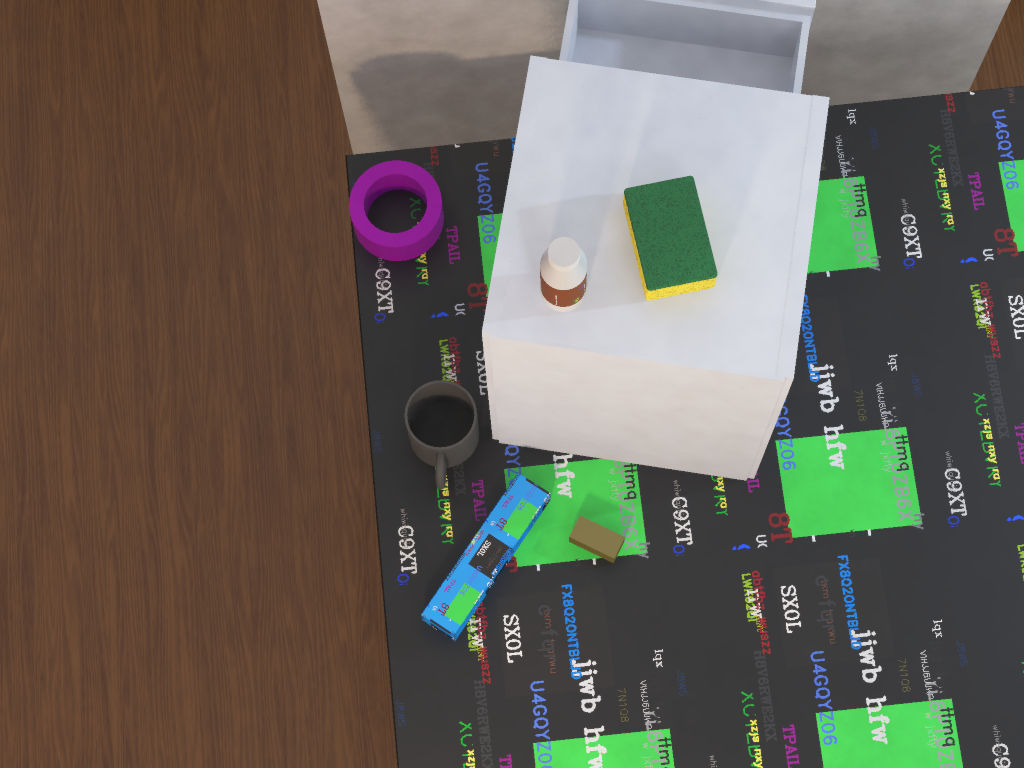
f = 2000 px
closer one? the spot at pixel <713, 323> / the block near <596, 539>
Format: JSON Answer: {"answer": "spot at pixel <713, 323>"}
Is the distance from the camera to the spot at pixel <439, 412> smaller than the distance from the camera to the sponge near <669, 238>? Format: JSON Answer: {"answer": false}
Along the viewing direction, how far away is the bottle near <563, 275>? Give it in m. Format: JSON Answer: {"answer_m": 1.89}
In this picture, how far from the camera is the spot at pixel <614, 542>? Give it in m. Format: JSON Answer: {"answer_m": 2.28}
